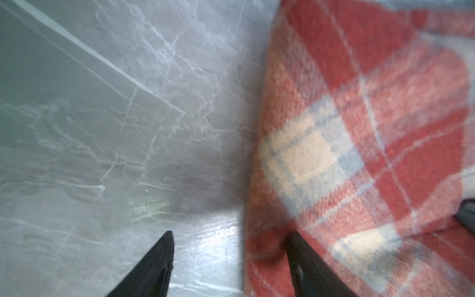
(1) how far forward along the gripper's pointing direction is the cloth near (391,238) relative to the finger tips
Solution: 1.5 centimeters
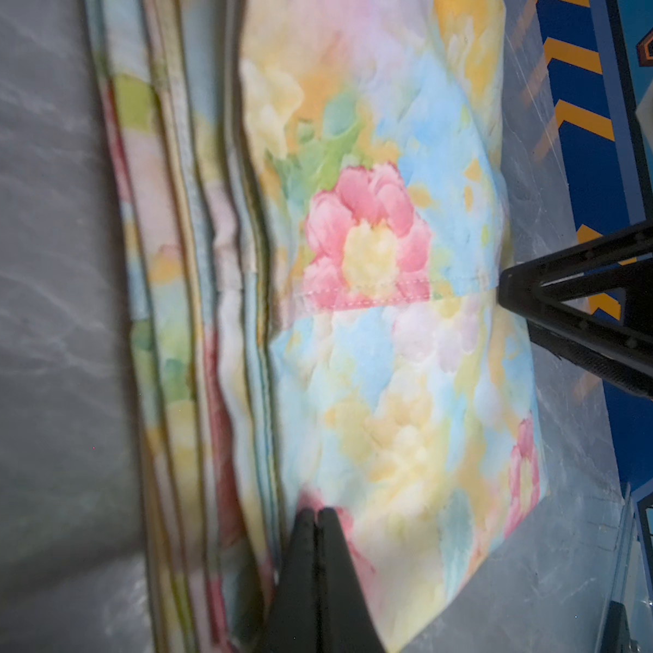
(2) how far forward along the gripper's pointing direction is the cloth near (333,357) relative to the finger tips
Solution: 2.0 centimeters
